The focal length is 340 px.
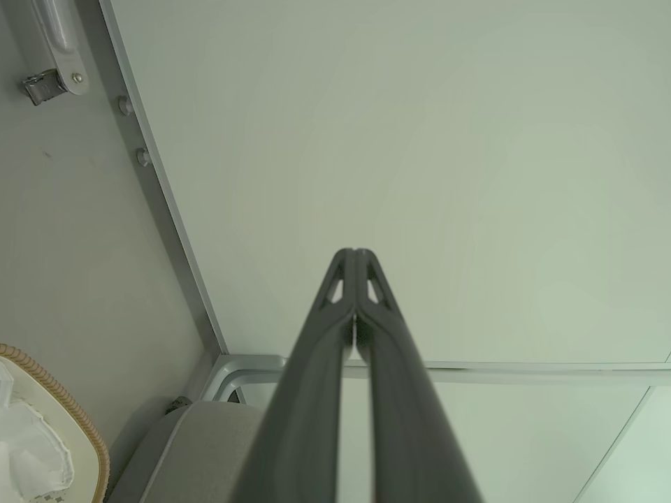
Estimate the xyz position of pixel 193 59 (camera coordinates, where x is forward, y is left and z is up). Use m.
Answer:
(0.491, 0.209, 0.283)

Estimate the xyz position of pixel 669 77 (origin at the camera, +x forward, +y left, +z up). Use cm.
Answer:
(42.5, -45.5, 23.7)

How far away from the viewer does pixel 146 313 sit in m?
0.688

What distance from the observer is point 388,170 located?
0.578 metres

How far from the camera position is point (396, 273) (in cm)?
71.7

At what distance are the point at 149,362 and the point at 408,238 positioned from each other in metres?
0.574

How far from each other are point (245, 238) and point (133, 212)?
215 mm

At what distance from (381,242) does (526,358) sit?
1.658 feet

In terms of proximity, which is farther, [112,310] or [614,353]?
[614,353]

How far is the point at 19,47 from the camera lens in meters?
0.411

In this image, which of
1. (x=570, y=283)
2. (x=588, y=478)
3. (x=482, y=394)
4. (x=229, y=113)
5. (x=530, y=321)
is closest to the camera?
(x=229, y=113)

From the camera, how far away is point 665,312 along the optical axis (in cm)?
67.4

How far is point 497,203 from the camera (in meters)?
0.590

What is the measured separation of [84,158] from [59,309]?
9.34 inches

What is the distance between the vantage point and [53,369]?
0.485 metres

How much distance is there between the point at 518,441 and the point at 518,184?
0.798 metres

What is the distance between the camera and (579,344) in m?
0.778

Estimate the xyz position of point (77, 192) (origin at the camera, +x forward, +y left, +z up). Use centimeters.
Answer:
(53.2, 40.6, 9.3)

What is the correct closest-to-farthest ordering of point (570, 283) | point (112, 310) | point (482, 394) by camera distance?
point (112, 310)
point (570, 283)
point (482, 394)

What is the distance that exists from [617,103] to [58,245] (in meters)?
0.839

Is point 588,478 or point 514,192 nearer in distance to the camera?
point 514,192

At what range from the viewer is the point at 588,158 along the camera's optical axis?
515 mm

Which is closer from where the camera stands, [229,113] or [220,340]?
[229,113]
